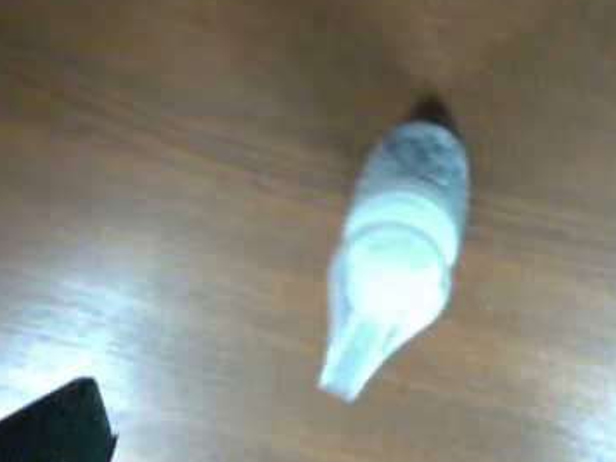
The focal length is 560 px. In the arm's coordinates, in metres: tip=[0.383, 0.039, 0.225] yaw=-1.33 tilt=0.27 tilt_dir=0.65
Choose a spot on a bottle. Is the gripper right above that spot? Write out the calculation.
Bottle: pixel (395, 255)
Going straight down, the gripper lands at: (408, 268)
Offset right in the image ≈ -0.004 m
Offset up in the image ≈ 0.003 m
Image right, in the arm's axes = (cos(yaw), sin(yaw)) = (cos(-1.33), sin(-1.33)) = (0.238, -0.971)
Image up, in the arm's axes = (-sin(yaw), cos(yaw)) = (0.971, 0.238)
Move = offset right × image right + offset up × image up = -0.004 × (0.238, -0.971) + 0.003 × (0.971, 0.238) = (0.002, 0.005) m
New position = tip + move = (0.383, 0.039) + (0.002, 0.005) = (0.385, 0.044) m
Length of the move = √(0.002² + 0.005²) = 0.005 m
Lined up (within 0.02 m)? 0.005 < 0.02, so yes
